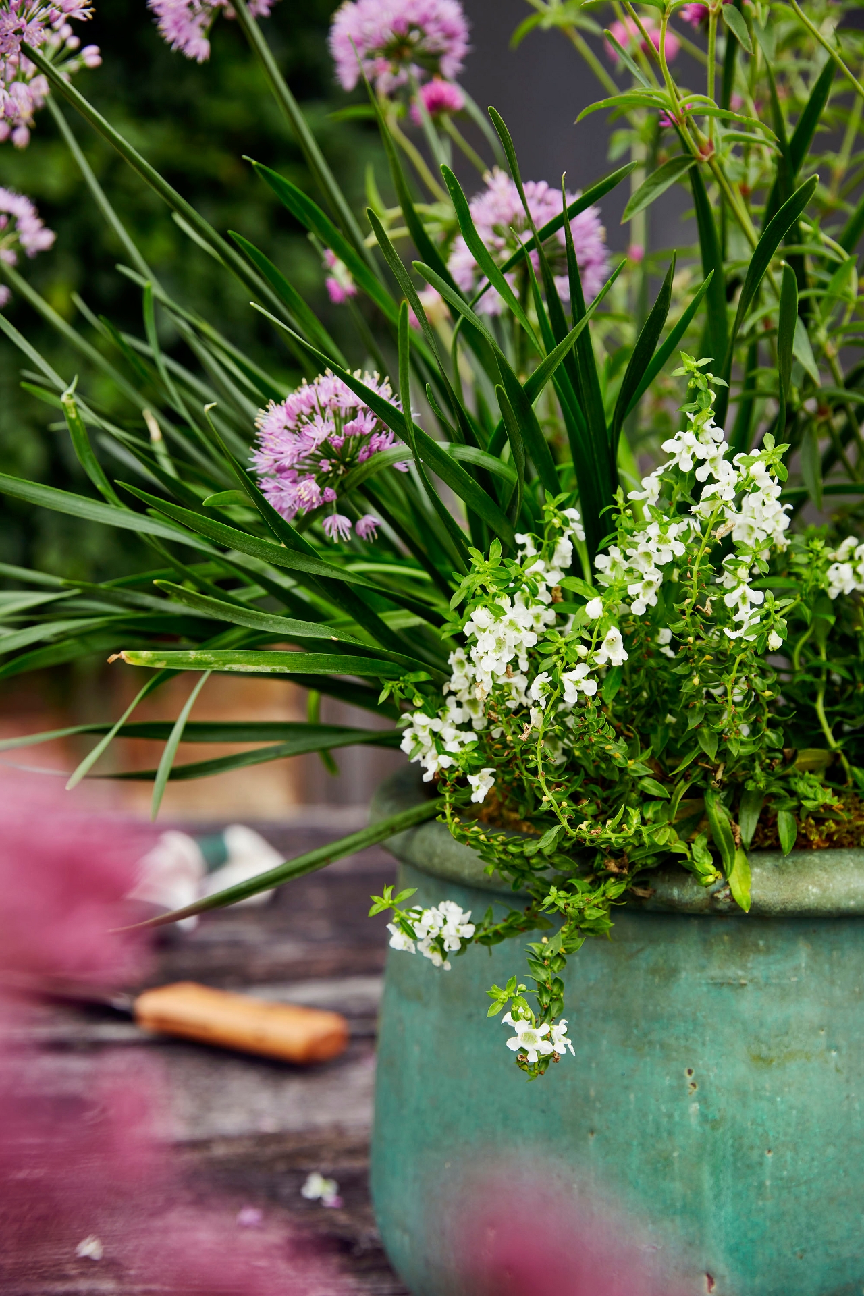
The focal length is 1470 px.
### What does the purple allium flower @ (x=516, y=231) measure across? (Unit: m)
0.054 m

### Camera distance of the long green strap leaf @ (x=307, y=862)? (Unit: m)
0.484 m

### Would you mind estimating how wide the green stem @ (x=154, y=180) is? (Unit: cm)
0.4 cm

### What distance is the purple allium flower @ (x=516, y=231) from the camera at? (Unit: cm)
56.2 cm

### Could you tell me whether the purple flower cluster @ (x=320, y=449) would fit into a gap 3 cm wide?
no

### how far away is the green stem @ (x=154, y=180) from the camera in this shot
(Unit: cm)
47.8 cm

